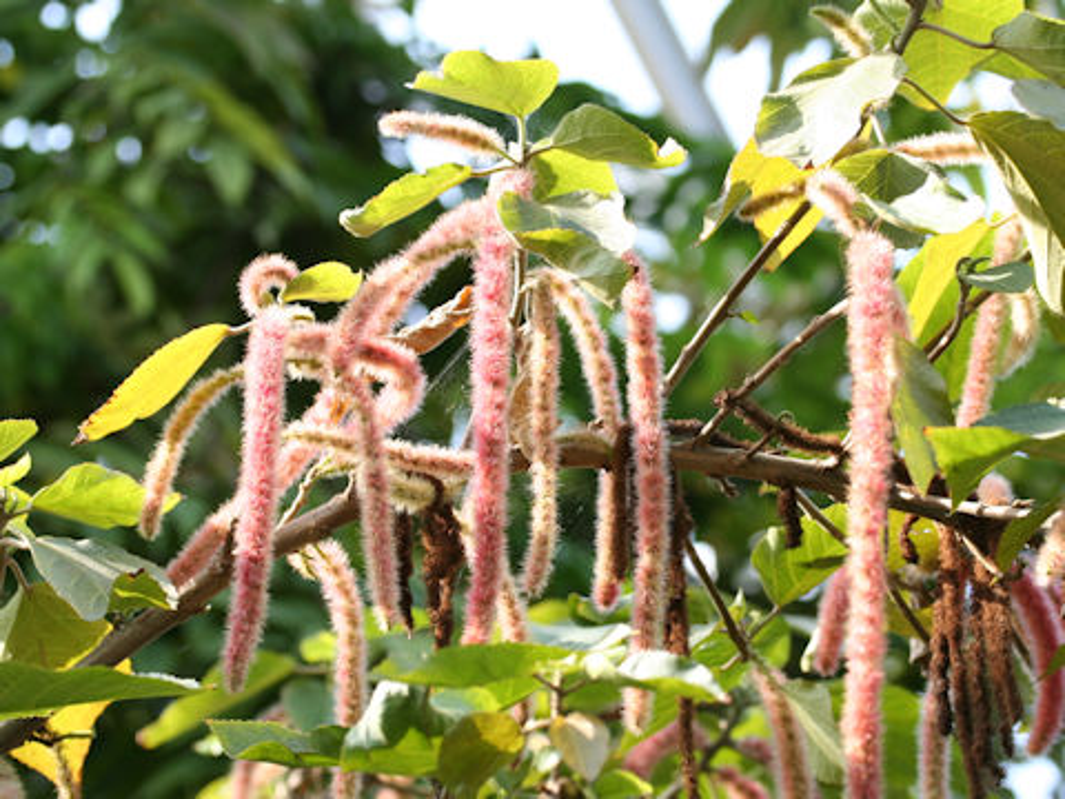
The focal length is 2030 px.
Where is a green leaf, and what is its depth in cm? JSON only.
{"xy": [475, 664], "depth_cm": 99.4}
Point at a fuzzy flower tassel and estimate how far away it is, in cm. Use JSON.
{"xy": [491, 433], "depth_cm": 100.5}
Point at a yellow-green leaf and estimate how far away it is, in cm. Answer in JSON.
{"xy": [154, 382], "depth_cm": 116.9}
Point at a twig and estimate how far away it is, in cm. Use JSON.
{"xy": [731, 300], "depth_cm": 114.0}
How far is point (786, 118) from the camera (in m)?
1.104
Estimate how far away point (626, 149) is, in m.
1.114
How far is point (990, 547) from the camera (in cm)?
113.0
